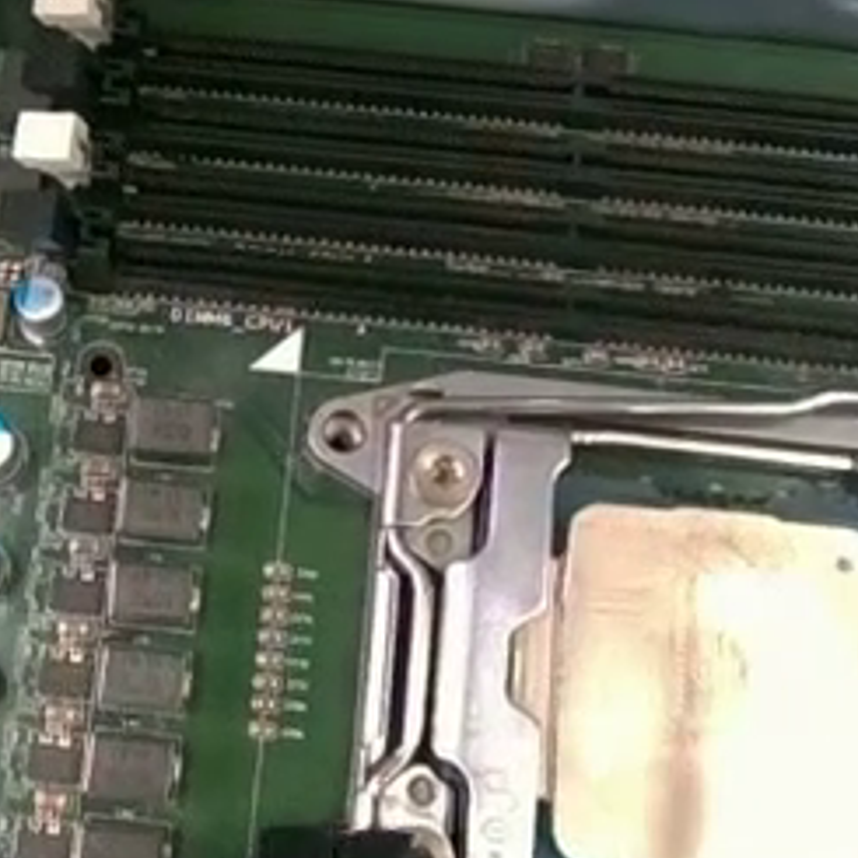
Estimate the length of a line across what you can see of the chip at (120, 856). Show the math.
Physical size ≈ 1.0 cm
Endpoints: (78, 856), (166, 856)
Size in pixels = 166 − 78 = 88 px
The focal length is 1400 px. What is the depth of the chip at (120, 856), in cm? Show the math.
Depth = focal length × physical size / size in pixels = 1400 × 1.0 / 88 = 15.9 cm
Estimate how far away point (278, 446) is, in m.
0.179
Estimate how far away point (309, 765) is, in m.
0.168
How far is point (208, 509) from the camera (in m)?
0.175
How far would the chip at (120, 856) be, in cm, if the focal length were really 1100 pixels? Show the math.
Depth = focal length × physical size / size in pixels = 1100 × 1.0 / 88 = 12.5 cm
